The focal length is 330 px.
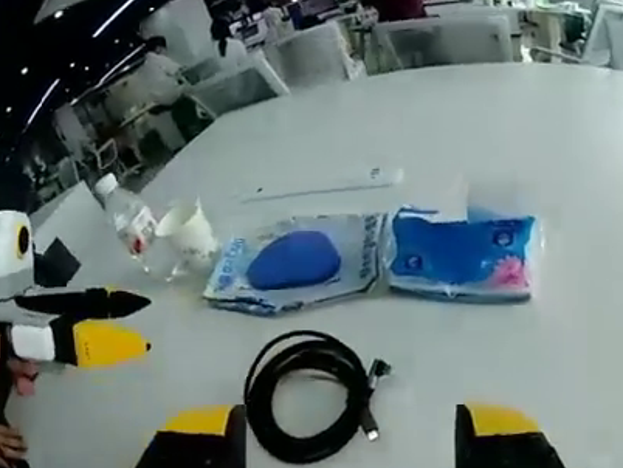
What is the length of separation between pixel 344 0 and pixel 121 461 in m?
3.29

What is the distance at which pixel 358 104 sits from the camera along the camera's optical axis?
734mm

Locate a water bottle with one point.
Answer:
[127,213]

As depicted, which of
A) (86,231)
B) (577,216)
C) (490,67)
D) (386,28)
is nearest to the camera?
(577,216)

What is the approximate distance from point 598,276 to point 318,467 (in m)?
0.31

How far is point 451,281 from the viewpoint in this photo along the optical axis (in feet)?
0.90

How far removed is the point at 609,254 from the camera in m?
0.23

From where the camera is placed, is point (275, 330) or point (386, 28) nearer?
point (275, 330)

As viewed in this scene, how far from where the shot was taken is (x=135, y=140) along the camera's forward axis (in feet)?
11.70

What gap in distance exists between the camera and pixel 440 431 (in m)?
0.20

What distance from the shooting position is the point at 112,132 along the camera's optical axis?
3562 mm

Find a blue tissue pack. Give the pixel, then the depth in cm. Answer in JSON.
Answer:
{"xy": [467, 253], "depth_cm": 27.3}

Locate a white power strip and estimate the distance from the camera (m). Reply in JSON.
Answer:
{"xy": [324, 186], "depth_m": 0.503}

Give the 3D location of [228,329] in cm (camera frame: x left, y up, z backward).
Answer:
(9.5, -10.6, -35.3)

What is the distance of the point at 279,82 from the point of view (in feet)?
3.28

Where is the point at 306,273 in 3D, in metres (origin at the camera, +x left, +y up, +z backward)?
(0.006, -0.043, -0.355)

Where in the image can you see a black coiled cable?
(310, 397)

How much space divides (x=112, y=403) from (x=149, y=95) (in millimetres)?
3657

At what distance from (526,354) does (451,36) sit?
0.95m

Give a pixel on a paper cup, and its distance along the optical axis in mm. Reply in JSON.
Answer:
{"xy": [188, 231], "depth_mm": 401}

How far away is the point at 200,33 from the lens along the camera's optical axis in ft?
9.62

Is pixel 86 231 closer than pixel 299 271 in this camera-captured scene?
No
